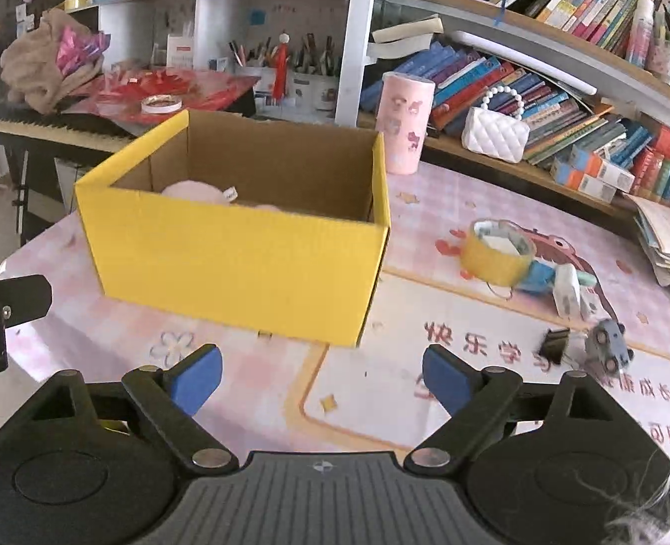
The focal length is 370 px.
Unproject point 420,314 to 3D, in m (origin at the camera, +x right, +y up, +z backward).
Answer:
(0.081, -0.040, -0.347)

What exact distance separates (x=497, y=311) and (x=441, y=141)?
1.377ft

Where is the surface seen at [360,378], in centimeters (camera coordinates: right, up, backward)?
(2.0, -8.3, -28.2)

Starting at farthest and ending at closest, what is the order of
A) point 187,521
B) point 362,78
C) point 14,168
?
point 14,168
point 362,78
point 187,521

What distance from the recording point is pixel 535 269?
0.40 meters

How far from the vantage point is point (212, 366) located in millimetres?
119

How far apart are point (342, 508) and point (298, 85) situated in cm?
90.2

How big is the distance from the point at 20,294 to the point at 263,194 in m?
0.36

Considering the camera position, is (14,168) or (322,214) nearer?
(322,214)

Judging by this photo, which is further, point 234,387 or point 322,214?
point 322,214

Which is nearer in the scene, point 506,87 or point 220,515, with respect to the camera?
point 220,515

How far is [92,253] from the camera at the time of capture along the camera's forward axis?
267 mm

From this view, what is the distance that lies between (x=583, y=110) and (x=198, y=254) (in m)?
0.76

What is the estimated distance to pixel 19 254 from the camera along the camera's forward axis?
31.7 cm

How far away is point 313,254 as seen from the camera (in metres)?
0.24

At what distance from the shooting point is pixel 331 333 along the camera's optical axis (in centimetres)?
29.4

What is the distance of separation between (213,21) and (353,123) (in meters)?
0.47

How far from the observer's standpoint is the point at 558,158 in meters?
0.64

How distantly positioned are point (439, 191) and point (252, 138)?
1.027 feet

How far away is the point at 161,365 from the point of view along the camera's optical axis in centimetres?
25.9

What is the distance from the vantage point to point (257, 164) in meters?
0.43

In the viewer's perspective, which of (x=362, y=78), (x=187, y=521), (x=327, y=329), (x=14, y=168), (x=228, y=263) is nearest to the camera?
(x=187, y=521)

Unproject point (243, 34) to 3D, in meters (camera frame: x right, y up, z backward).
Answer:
(-0.251, 0.665, -0.868)
